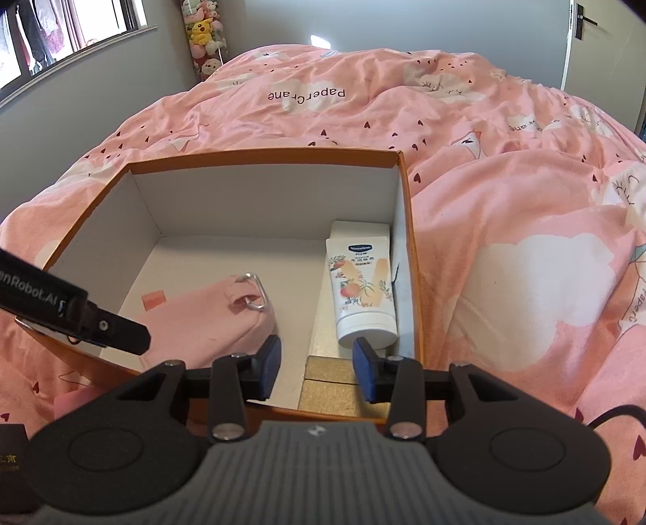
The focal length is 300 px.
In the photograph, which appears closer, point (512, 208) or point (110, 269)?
point (512, 208)

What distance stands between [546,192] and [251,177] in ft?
1.090

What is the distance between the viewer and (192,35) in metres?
1.511

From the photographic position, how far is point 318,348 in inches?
8.94

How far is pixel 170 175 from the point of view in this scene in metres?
0.291

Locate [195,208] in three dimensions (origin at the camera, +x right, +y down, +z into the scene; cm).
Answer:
(-14.3, -7.4, 32.6)

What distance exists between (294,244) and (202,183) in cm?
12.3

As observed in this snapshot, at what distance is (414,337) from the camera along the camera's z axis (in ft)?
0.505

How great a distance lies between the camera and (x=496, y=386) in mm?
70

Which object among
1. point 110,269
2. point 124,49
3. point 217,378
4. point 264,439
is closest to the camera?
point 264,439

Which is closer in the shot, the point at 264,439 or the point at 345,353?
the point at 264,439

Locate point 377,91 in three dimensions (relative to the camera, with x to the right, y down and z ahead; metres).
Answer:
(0.131, -0.403, 0.580)

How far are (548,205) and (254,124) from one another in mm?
487

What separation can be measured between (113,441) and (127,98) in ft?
6.659

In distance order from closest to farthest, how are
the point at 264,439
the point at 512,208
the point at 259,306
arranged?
the point at 264,439, the point at 259,306, the point at 512,208

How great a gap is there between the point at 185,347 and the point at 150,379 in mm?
125

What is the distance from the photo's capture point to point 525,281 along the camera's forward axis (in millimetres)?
181

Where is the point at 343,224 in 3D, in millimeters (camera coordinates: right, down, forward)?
(26, -49, 309)

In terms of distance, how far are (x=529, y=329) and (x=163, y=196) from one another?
0.378 metres

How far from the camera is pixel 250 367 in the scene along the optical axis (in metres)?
0.097

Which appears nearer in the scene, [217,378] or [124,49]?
[217,378]

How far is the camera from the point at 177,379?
0.250ft

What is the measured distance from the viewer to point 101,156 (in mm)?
525
